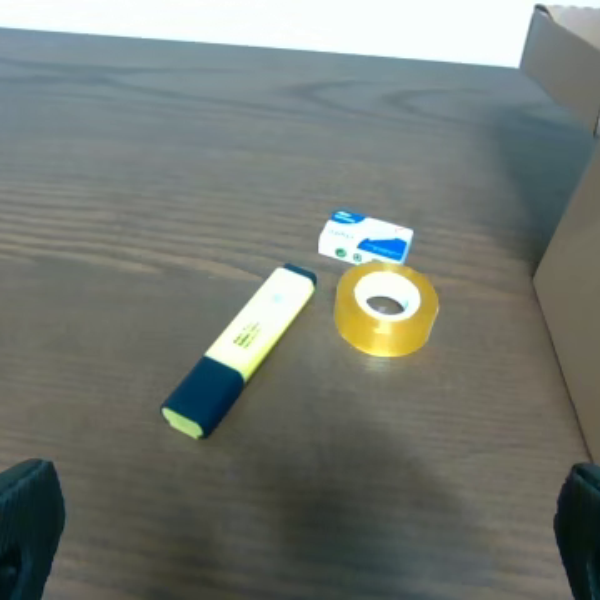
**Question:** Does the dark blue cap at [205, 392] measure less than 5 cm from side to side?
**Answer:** Yes

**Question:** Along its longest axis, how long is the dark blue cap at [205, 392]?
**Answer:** Approx. 3.6 cm

